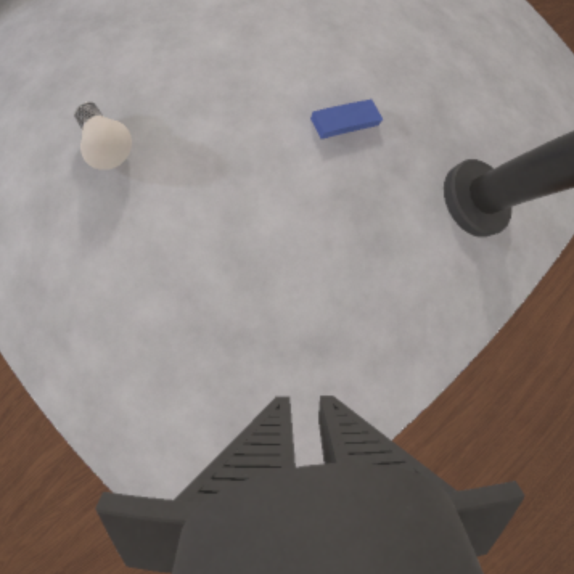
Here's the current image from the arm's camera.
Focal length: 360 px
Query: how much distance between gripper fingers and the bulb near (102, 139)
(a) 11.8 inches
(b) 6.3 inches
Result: a
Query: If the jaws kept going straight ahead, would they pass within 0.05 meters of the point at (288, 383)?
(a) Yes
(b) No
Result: b
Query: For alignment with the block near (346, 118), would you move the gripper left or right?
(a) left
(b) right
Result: b
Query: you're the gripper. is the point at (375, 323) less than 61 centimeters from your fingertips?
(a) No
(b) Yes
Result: b
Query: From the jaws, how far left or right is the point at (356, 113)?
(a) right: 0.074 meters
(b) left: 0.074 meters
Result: a
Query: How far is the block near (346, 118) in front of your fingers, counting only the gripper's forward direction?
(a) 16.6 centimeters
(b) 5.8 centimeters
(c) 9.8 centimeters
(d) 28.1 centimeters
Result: d
